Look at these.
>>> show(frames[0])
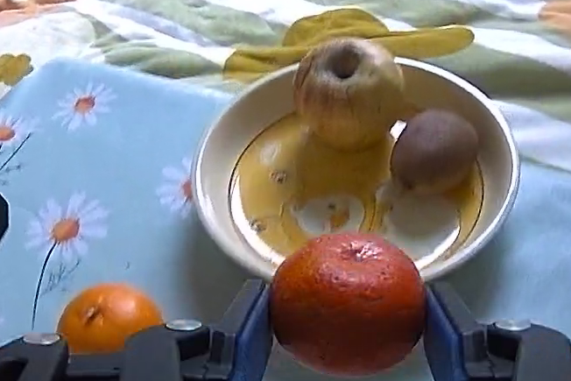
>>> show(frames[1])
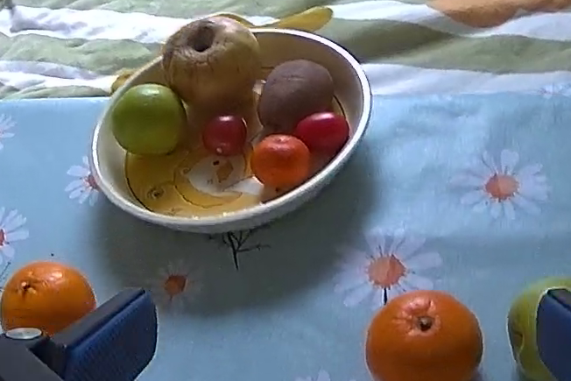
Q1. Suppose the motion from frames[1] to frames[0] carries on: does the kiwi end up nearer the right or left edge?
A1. right

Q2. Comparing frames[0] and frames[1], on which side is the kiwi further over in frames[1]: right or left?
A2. left

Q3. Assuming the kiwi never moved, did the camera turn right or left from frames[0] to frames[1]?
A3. right

